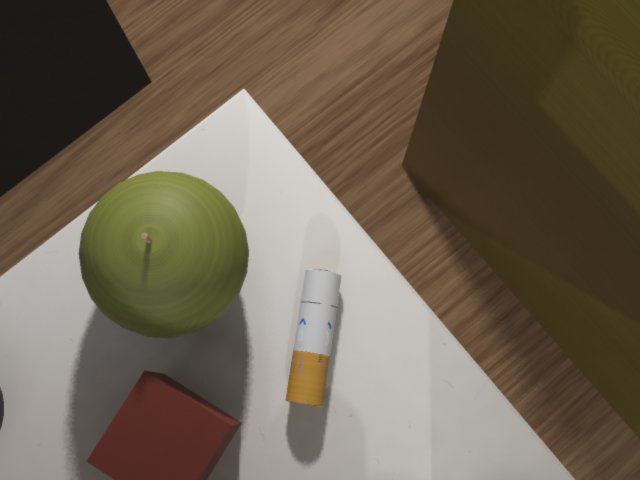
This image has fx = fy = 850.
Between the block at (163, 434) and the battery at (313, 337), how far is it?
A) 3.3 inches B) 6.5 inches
A) 3.3 inches
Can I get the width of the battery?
0.7 inches
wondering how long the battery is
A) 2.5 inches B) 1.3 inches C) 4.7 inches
A) 2.5 inches
